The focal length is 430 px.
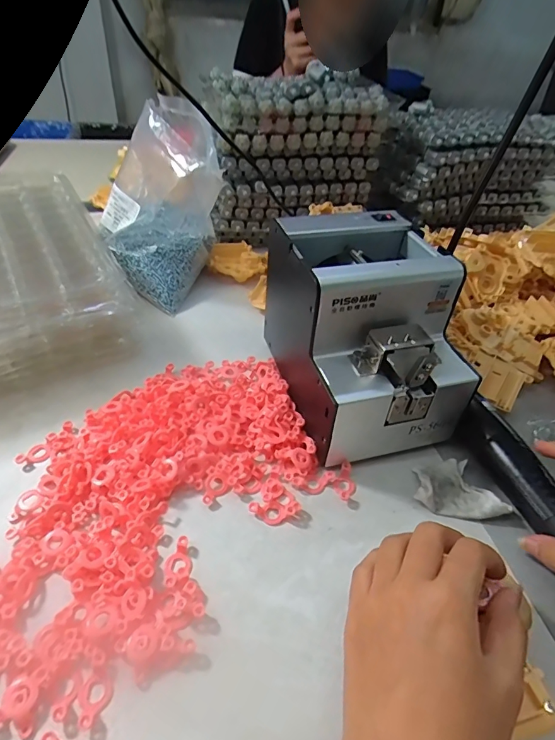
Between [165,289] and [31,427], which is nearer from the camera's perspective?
[31,427]

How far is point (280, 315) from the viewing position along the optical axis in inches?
17.21

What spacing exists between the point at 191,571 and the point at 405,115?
70.9 cm

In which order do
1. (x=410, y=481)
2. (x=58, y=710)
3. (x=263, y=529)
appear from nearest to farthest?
1. (x=58, y=710)
2. (x=263, y=529)
3. (x=410, y=481)

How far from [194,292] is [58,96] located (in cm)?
228.5

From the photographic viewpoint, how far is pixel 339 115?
564mm

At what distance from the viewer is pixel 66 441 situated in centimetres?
35.9

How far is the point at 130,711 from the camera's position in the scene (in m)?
0.234

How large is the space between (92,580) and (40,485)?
9.2cm

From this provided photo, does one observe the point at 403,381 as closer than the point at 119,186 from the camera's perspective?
Yes

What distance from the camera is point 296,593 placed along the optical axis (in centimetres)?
27.9

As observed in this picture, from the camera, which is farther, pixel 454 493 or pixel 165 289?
pixel 165 289

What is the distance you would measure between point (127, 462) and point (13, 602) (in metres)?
0.111

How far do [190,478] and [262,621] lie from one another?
0.116m

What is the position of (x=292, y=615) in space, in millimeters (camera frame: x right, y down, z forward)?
(10, 153, 269)

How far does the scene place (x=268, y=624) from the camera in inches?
10.43

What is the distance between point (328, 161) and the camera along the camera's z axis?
60.7 cm

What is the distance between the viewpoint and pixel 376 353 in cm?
32.5

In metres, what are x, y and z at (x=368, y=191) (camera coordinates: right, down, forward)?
(0.137, -0.269, 0.648)

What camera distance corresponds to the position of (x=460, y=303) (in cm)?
53.0

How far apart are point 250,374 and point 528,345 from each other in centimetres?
30.6

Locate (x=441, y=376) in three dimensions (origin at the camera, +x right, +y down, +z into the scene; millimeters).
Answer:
(127, 5, 334)

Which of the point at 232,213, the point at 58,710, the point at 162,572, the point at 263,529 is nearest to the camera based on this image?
the point at 58,710
